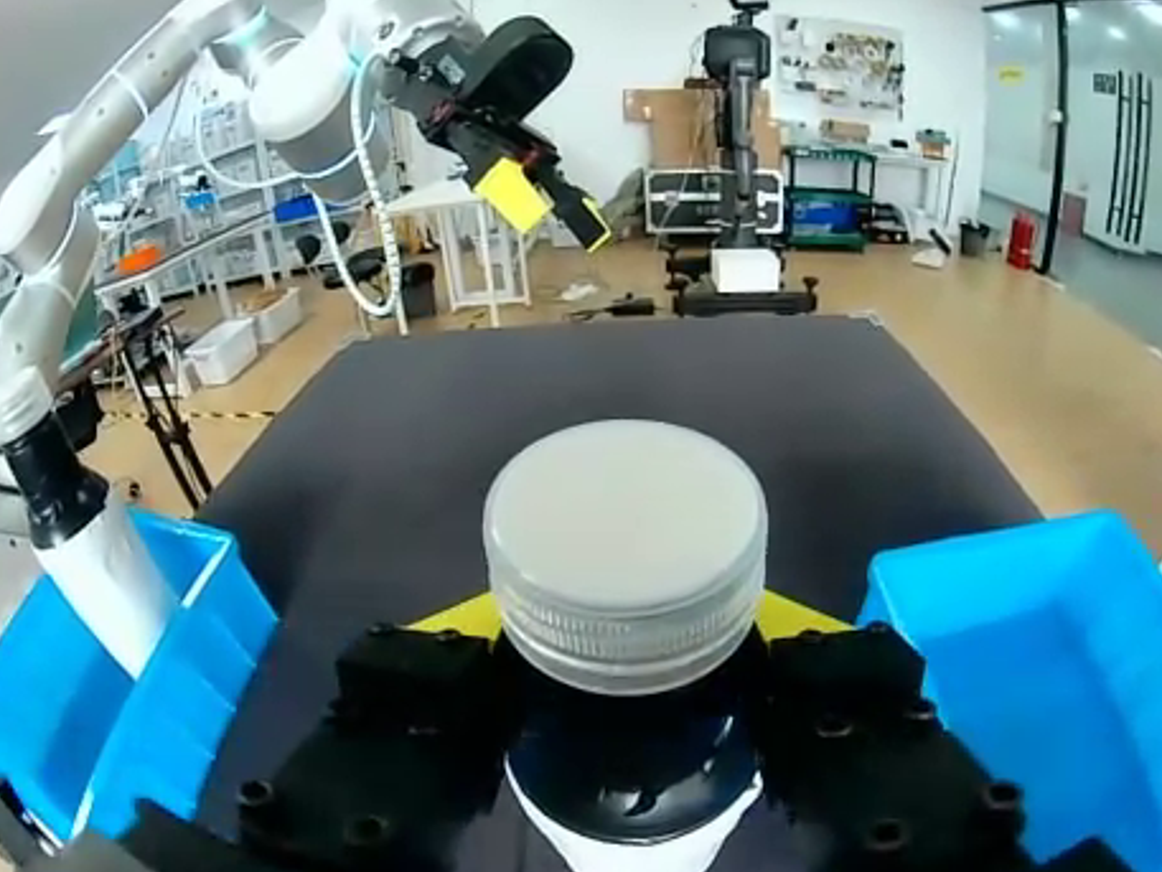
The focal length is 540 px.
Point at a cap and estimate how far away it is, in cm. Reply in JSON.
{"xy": [626, 530], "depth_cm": 7.3}
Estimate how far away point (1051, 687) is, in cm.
19.9
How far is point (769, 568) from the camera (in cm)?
30.8
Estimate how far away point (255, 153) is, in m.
3.36
